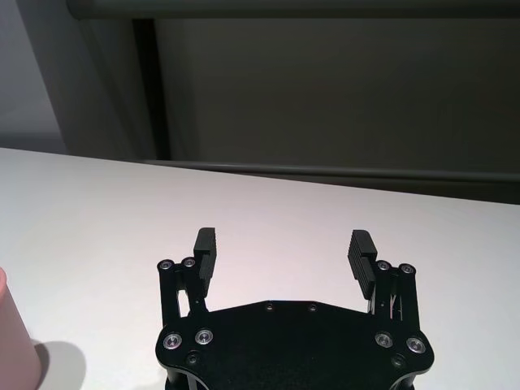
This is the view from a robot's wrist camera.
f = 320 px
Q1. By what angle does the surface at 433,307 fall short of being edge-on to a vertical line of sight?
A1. 90°.

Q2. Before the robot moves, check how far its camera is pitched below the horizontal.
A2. 30°.

